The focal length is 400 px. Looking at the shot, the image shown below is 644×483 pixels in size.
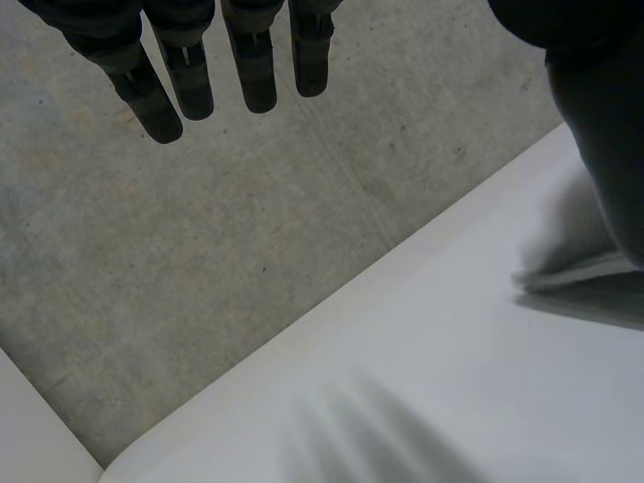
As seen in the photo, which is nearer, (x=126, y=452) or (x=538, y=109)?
(x=126, y=452)

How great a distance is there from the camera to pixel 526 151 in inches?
29.70

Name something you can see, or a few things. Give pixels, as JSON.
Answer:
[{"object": "towel", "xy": [579, 270]}]

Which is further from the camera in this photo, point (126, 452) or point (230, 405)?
point (126, 452)

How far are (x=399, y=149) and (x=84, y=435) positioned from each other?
2.224ft

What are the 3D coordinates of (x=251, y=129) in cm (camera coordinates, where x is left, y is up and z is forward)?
(11.6, 18.7, 63.9)

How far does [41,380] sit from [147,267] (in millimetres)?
215

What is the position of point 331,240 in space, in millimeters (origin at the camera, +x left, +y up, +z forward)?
(-14, 6, 673)

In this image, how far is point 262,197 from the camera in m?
0.643

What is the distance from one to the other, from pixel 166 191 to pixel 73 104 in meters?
0.179

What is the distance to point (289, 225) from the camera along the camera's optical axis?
65.5cm

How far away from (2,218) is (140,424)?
357 millimetres

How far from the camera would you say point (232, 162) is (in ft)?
2.071

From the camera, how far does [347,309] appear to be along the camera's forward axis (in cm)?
54.8

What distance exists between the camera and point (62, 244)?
0.569 meters

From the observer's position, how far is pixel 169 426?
55.6cm

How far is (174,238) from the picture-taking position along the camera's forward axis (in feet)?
1.996
